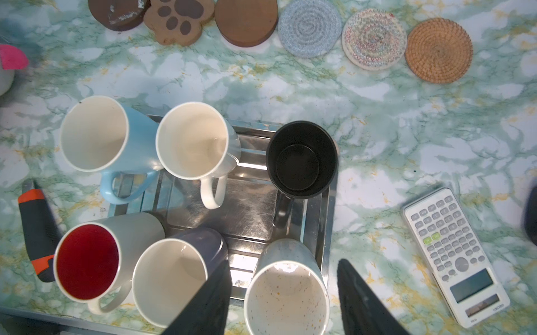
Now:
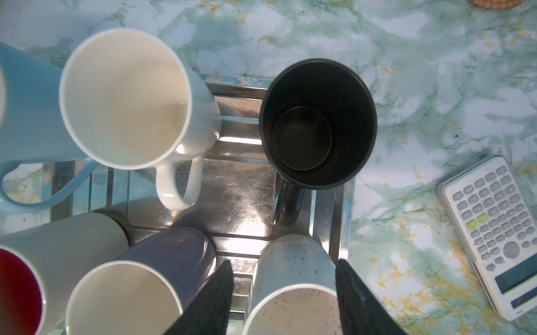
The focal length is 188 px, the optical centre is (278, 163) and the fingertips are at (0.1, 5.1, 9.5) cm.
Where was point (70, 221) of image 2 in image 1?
[129, 216]
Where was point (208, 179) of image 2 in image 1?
[227, 192]
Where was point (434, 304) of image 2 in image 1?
[403, 309]
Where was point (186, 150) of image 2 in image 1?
[220, 170]
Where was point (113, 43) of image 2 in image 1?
[187, 108]
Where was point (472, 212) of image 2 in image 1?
[427, 231]
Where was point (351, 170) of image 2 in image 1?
[320, 189]
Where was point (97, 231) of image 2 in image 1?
[147, 225]
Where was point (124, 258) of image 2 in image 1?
[173, 238]
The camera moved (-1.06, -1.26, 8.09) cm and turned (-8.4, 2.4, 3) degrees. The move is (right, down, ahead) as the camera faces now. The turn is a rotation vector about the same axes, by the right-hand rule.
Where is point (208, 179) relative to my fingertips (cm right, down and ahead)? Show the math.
Match in image 1: (227, 192)
Lens distortion: small
Without the rotation = (227, 192) rotated by (8.4, -2.4, -3) degrees = (220, 167)
Shift in x = 220 - 208 = 12 px
Pixels from centre = 220 - 278 = -58 px
Depth = (focal length * move right - pixels from centre * move ahead) / shift = (188 * (-1.06) - (-58) * 8.09) / 12 = (-199.28 - (-469.22)) / 12 = 269.94 / 12 = 22.5 cm
Right of the camera ~ -8.4 cm
Down from the camera ~ 1.7 cm
Offset = (right, down, depth) - fingertips = (-8.4, 1.7, 22.5) - (0.1, 5.1, 9.5) = (-8.5, -3.4, 13.0) cm
Would the fingertips close on that exact spot? no
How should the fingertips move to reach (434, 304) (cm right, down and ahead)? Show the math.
Match in image 1: (403, 309)
Lens distortion: small
Without the rotation = (403, 309) rotated by (8.4, -2.4, -3) degrees = (387, 261)
Shift in x = 387 - 434 = -47 px
Pixels from centre = 387 - 278 = 109 px
Depth = (focal length * move right - pixels from centre * move ahead) / shift = (188 * (-1.06) - 109 * 8.09) / (-47) = (-199.28 - 881.81) / (-47) = -1081.09 / (-47) = 23.0 cm
Right of the camera ~ 19.1 cm
Down from the camera ~ 16.2 cm
Offset = (right, down, depth) - fingertips = (19.1, 16.2, 23.0) - (0.1, 5.1, 9.5) = (19.0, 11.1, 13.5) cm
Would the fingertips close on that exact spot? no
